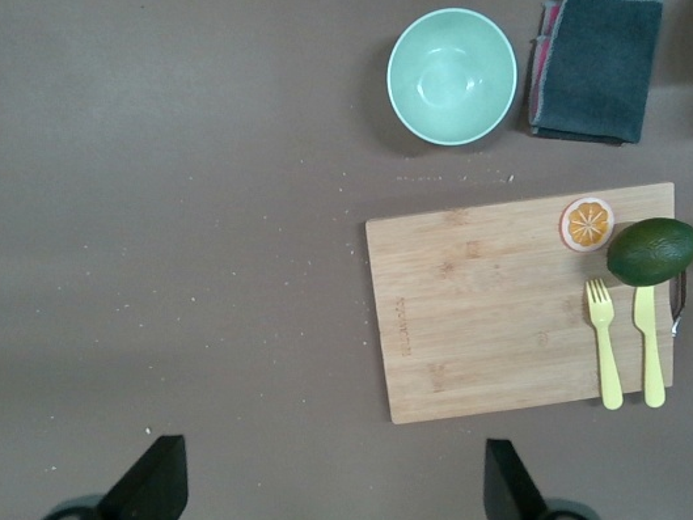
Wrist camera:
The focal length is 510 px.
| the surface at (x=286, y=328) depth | 57.4 centimeters |
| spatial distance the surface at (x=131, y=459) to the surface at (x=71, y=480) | 8.0 centimeters |
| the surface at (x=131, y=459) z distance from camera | 61.5 centimeters |
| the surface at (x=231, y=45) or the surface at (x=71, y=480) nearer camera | the surface at (x=231, y=45) |
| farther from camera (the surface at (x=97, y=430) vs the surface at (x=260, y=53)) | the surface at (x=97, y=430) |
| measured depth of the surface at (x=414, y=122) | 49.4 centimeters |
